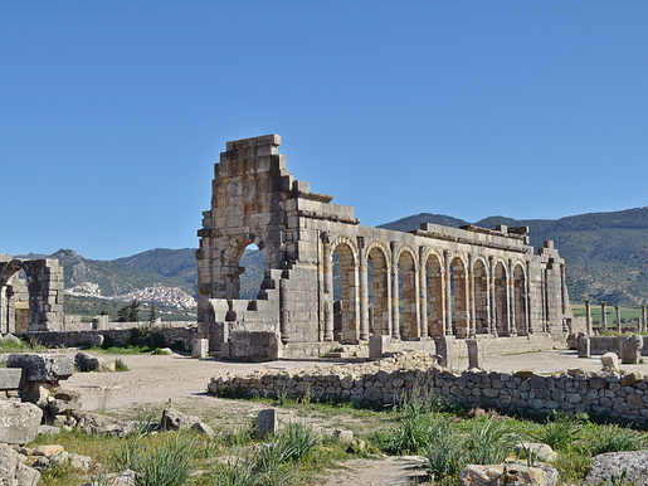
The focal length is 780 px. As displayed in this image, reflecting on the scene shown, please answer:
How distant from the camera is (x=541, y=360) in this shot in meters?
27.2

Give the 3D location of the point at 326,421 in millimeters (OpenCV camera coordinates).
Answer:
(40, 2808, 12196)

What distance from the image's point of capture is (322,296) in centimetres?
2626

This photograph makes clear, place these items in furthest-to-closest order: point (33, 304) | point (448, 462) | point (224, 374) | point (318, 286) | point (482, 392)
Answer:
1. point (33, 304)
2. point (318, 286)
3. point (224, 374)
4. point (482, 392)
5. point (448, 462)

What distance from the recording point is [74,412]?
38.3 ft

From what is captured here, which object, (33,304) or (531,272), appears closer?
(33,304)

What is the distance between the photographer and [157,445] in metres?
9.00

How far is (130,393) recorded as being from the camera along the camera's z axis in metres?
15.2

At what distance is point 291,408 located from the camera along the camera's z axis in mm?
13442

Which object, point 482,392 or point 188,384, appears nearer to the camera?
point 482,392

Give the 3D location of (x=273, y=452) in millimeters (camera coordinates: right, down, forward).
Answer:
(-555, 2310, 8518)

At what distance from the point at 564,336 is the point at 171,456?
38.5 m

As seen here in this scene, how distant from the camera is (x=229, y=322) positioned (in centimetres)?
2324

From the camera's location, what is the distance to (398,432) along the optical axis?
1031cm

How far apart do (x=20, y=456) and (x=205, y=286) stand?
2070 cm

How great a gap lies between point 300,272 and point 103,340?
7807mm

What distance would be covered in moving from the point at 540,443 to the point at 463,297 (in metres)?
26.6

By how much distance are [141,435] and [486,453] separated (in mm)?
4195

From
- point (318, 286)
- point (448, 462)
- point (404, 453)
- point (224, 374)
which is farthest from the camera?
point (318, 286)

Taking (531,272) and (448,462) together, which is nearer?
(448,462)

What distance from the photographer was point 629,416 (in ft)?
39.3

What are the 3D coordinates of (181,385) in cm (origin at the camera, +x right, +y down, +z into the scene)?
(-305, 306, 1656)

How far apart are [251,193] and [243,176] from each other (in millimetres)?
694
